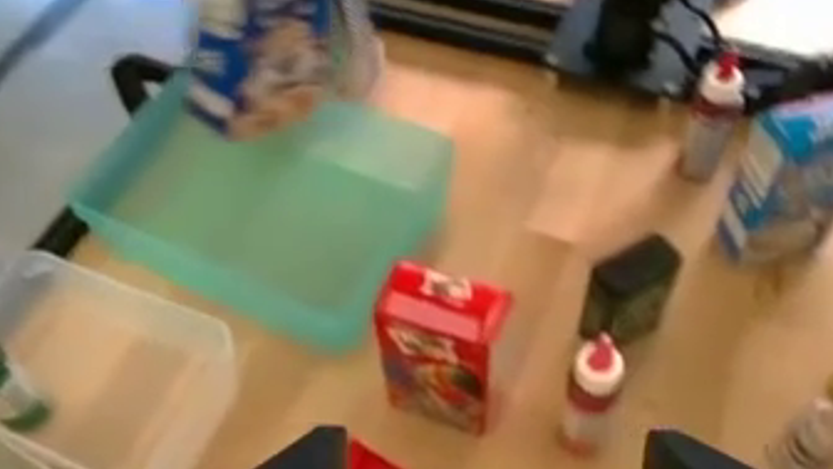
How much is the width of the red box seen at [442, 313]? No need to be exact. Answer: 0.07 meters.
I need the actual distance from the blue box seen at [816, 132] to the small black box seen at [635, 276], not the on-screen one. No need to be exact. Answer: 0.15 meters.
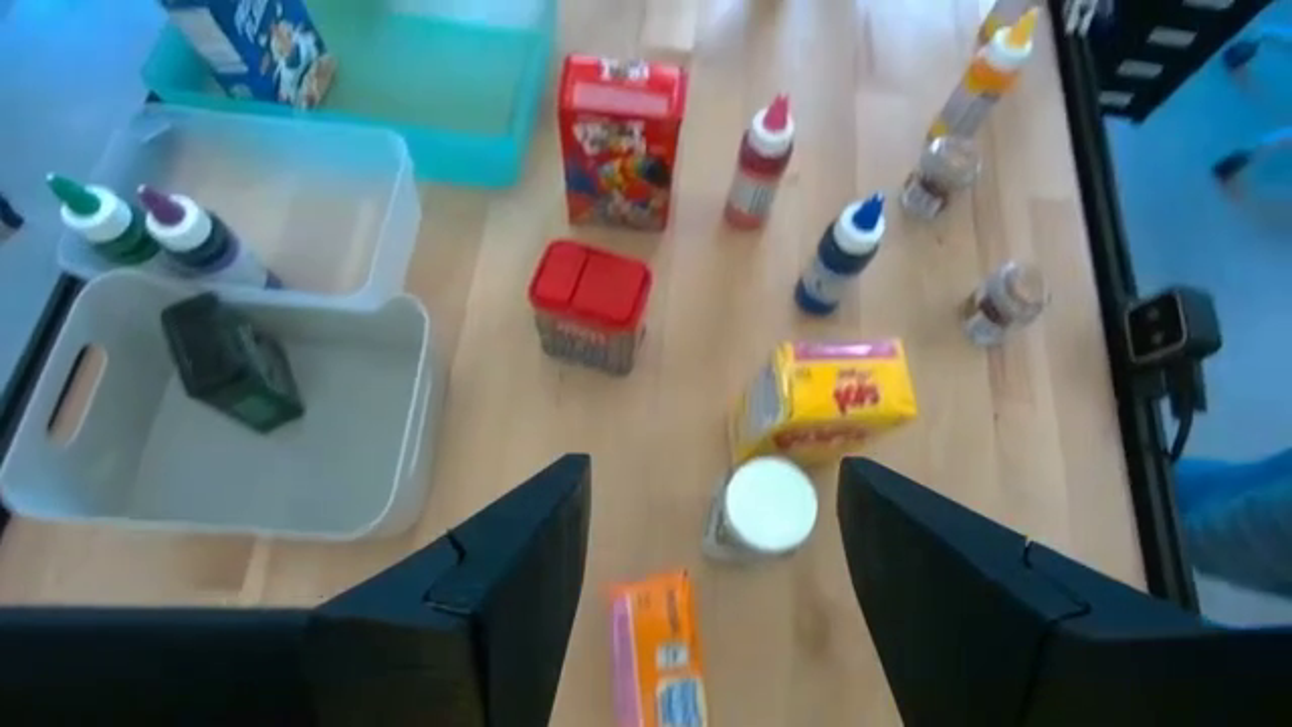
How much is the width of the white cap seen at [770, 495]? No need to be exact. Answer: 0.05 meters.
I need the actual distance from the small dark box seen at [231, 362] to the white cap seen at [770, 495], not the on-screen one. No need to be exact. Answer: 0.29 meters.
